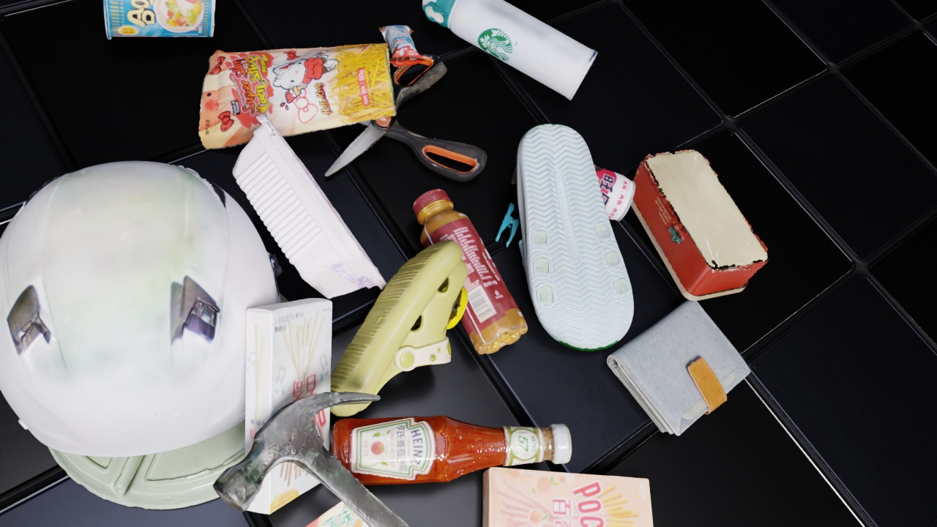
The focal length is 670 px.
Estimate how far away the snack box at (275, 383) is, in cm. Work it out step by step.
Edges: (288, 301), (285, 505)
Physical size ~ 16.4 cm
Size in pixels = sqrt((288 - 285)**2 + (505 - 301)**2) = 204 px
Depth = focal length * physical size / size in pixels = 670 * 16.4 / 204 = 53.9 cm
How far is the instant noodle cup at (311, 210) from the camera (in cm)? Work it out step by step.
Edges: (259, 116), (380, 288)
Physical size ~ 20.0 cm
Size in pixels = sqrt((380 - 259)**2 + (288 - 116)**2) = 210 px
Depth = focal length * physical size / size in pixels = 670 * 20.0 / 210 = 63.8 cm
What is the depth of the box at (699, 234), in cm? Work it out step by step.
Edges: (647, 155), (738, 292)
Physical size ~ 18.5 cm
Size in pixels = sqrt((738 - 647)**2 + (292 - 155)**2) = 164 px
Depth = focal length * physical size / size in pixels = 670 * 18.5 / 164 = 75.6 cm
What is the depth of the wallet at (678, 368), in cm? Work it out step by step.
Edges: (636, 401), (722, 331)
Physical size ~ 11.6 cm
Size in pixels = sqrt((722 - 636)**2 + (401 - 331)**2) = 111 px
Depth = focal length * physical size / size in pixels = 670 * 11.6 / 111 = 70.0 cm
